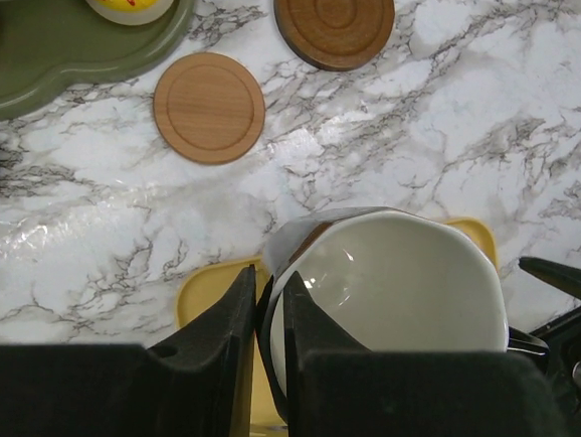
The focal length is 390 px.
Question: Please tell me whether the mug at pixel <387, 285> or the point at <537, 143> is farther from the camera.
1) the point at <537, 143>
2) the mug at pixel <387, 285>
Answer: 1

